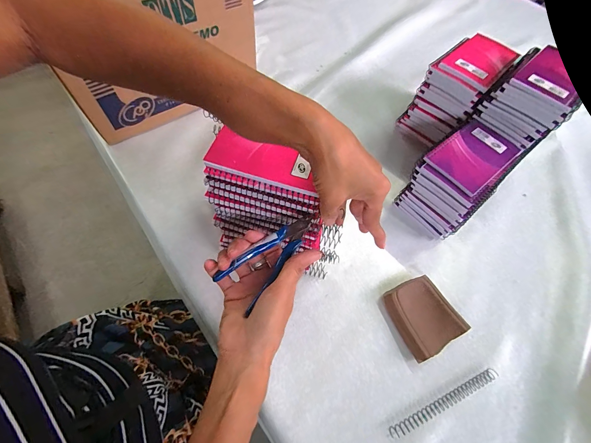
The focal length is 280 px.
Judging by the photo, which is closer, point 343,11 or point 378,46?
point 378,46

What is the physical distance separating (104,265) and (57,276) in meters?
0.18

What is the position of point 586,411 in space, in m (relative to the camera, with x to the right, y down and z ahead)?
(0.357, 0.233, 0.346)

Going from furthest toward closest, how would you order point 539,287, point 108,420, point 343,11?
point 343,11
point 539,287
point 108,420

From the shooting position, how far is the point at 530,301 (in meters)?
0.41

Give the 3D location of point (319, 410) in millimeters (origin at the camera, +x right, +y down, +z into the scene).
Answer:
(28, 217, 324)

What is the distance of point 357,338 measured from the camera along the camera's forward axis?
36.7cm

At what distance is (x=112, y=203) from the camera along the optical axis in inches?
55.48

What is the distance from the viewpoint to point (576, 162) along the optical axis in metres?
0.54

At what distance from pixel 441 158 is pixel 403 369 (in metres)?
0.29

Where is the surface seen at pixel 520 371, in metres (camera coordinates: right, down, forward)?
(0.289, 0.192, 0.362)

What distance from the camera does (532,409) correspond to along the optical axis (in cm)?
34.2

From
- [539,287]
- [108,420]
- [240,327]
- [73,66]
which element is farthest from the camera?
[539,287]

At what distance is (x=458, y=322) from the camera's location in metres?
0.37

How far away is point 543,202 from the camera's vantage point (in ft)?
1.64

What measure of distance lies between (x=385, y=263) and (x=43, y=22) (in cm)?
42.8

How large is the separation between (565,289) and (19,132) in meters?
2.42

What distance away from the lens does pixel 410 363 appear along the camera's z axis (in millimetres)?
358

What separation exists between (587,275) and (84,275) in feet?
5.22

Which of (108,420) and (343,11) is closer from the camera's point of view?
(108,420)

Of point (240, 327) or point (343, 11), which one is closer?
point (240, 327)

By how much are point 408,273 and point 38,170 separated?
1959mm

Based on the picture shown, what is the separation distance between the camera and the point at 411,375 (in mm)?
351
